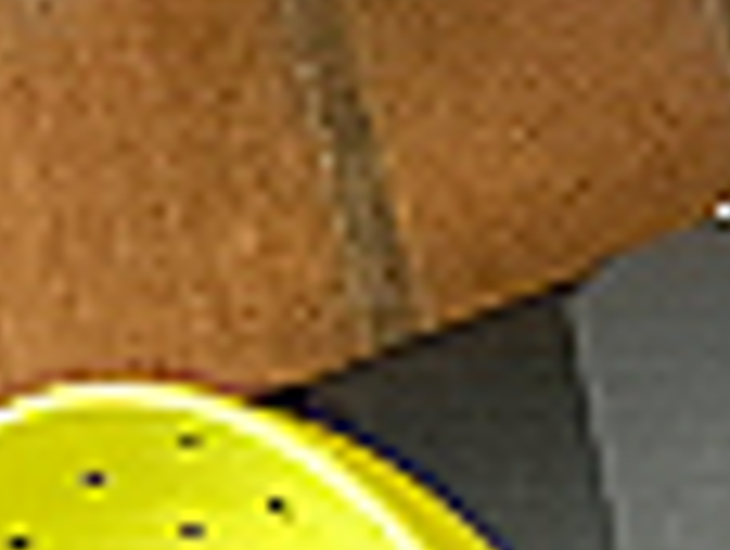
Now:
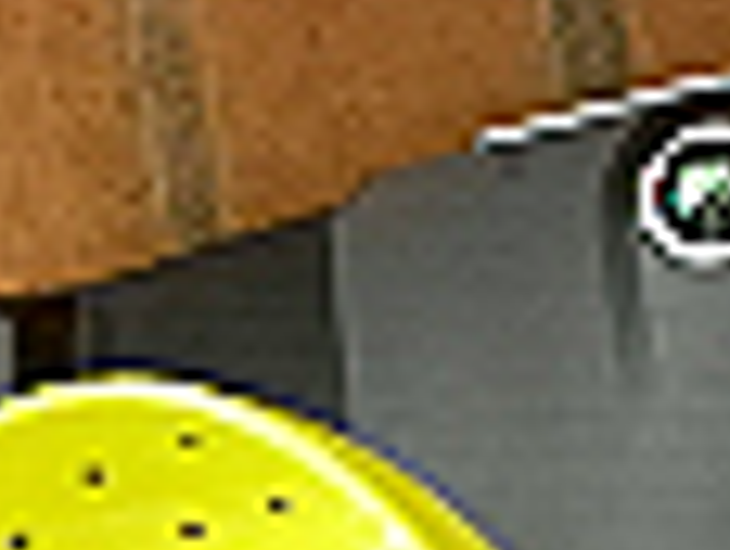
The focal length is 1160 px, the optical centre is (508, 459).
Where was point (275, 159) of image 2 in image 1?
[467, 227]
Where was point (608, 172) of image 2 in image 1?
out of view
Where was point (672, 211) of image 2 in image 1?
out of view
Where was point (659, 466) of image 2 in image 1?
out of view
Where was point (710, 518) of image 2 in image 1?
out of view
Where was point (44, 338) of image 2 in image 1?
hidden
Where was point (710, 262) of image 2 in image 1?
out of view
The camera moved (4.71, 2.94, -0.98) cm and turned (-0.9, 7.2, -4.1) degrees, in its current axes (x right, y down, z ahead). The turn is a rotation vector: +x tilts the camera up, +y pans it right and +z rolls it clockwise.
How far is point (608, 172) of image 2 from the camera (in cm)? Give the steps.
Match in image 1: out of view, so can't triangulate
Depth ≈ 46.7 cm
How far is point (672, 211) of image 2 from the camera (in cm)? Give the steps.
Match in image 1: out of view, so can't triangulate
Depth ≈ 44.7 cm
